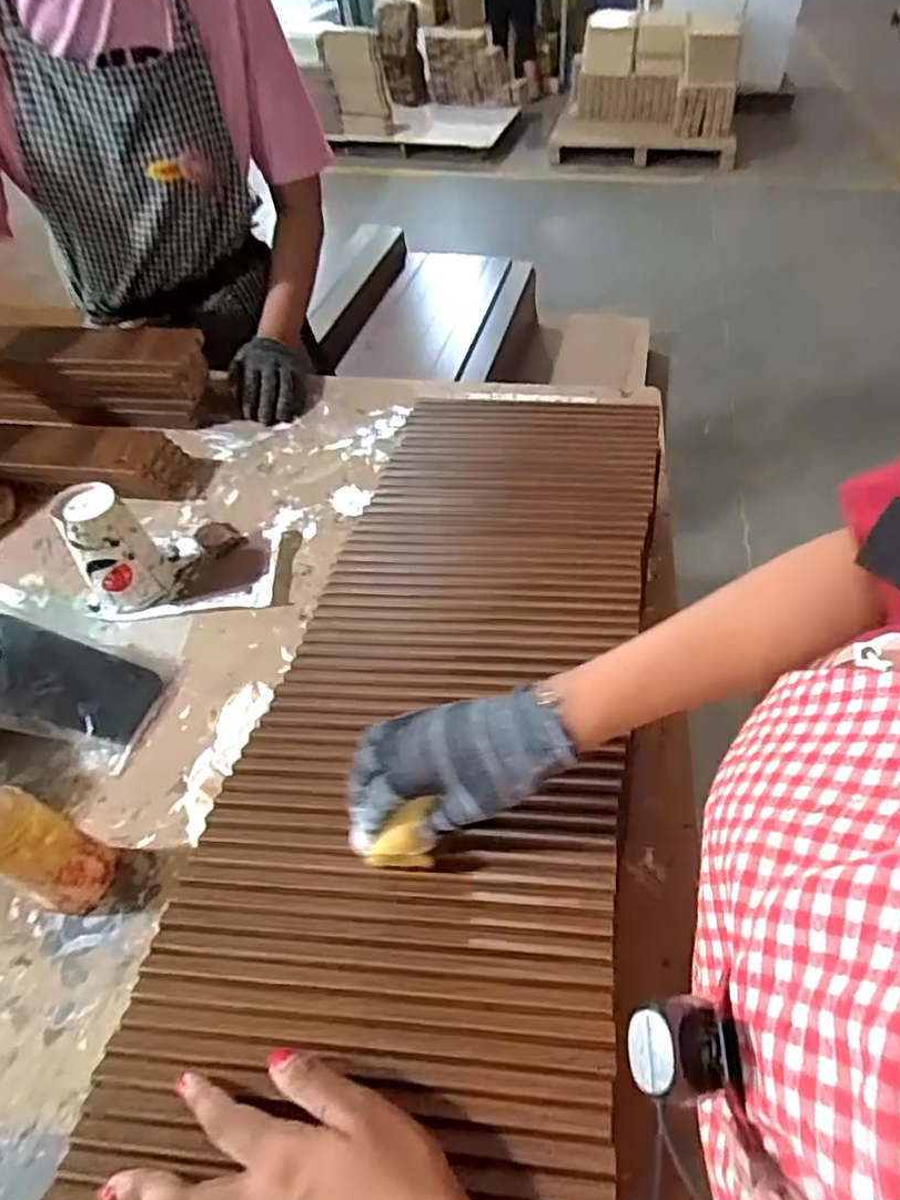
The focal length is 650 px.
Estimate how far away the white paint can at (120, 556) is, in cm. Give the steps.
Opposite edges: (78, 485), (148, 609)
True size: about 15.6 cm
Size in the image = sqrt((148 - 78)^2 + (609 - 485)^2) = 142 px
Depth = focal length * true size / size in the image = 650 * 15.6 / 142 = 71.4 cm
